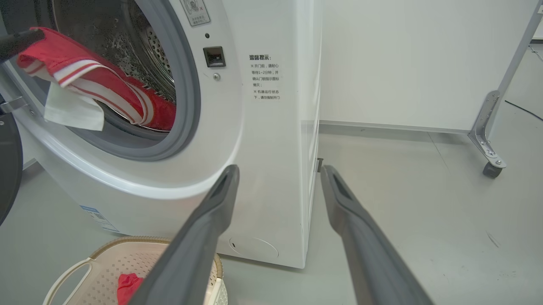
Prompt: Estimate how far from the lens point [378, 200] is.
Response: 63.3 centimeters.

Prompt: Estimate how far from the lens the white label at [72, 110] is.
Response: 25.4 centimeters.

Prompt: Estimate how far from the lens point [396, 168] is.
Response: 73.5 centimeters.

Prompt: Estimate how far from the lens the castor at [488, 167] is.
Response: 64.2 centimeters.

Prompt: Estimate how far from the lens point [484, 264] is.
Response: 45.4 centimeters.

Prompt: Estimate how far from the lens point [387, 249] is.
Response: 7.0 centimeters.

